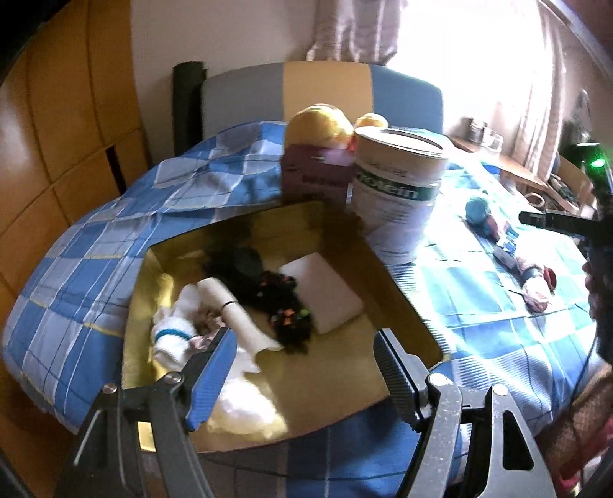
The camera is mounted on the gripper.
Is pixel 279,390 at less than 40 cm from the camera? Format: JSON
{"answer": true}
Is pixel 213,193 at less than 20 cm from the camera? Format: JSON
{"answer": false}
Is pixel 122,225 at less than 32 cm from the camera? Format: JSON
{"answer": false}
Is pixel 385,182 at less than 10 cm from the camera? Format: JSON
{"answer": false}
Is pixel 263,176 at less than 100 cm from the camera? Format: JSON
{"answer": true}
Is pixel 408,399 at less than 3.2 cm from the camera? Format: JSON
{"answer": false}
